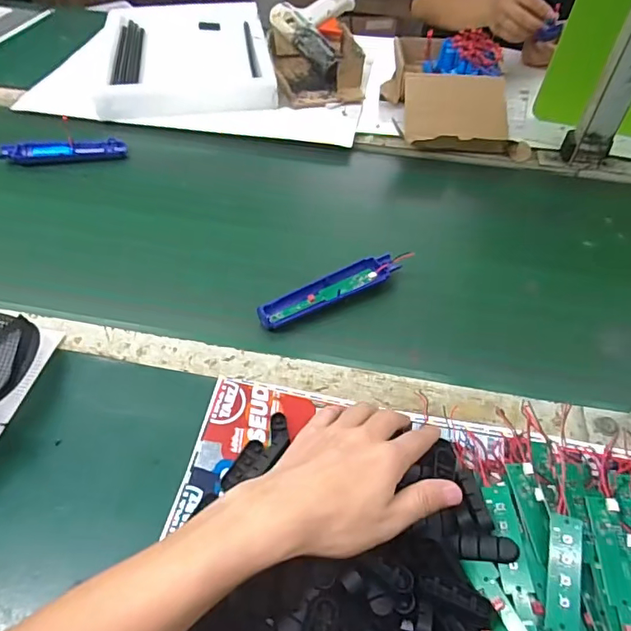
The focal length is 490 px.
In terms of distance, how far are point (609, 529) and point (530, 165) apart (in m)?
0.550

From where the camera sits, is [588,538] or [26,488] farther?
[26,488]

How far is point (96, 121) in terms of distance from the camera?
0.753 metres

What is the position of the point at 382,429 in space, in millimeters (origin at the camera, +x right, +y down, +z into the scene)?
(51, 86, 365)

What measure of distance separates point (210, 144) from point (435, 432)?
1.890 ft

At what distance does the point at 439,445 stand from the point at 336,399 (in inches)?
4.18

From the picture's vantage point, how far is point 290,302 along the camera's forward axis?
1.738 ft

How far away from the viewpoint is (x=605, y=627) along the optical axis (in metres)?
0.305

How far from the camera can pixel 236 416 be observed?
42.7 cm

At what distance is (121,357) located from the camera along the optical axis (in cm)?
48.3

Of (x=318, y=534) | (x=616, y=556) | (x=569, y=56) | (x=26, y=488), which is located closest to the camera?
(x=318, y=534)

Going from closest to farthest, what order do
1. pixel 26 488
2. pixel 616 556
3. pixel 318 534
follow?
pixel 318 534 → pixel 616 556 → pixel 26 488

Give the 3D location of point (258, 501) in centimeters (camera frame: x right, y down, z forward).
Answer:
(-3.3, 10.8, 28.3)

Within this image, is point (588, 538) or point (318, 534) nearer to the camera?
point (318, 534)

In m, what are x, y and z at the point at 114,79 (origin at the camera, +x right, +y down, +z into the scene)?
(-0.334, -0.393, 0.808)

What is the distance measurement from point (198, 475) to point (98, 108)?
2.087 ft

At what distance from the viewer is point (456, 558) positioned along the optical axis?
1.090ft

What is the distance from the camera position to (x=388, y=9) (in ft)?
6.333

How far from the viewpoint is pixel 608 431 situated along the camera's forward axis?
1.432 feet

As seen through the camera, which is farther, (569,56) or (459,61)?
(459,61)

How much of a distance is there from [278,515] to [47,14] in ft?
4.088

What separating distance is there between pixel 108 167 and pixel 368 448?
616mm

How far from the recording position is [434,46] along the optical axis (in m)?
0.894
